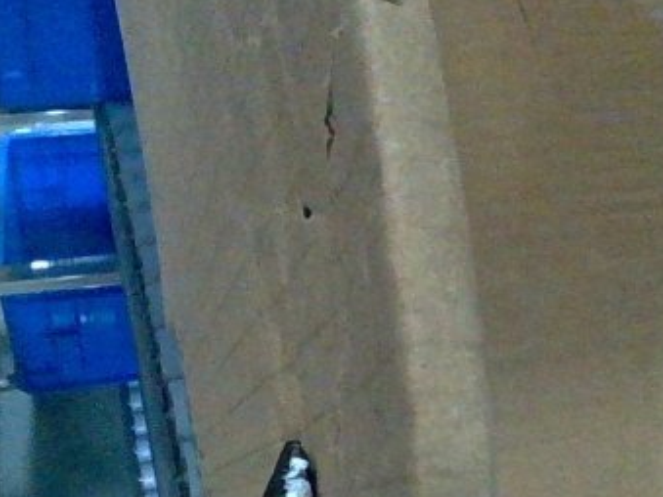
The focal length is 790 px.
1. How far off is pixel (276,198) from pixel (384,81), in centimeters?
3.0 cm
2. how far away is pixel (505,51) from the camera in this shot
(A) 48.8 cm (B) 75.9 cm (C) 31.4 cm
(C)
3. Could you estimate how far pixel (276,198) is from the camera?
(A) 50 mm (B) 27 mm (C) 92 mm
(C)
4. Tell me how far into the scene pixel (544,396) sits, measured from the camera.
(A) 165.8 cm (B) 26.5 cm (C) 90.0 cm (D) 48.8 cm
(B)
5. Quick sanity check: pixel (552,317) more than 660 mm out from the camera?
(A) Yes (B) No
(B)
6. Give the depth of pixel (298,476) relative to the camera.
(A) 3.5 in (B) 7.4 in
(A)
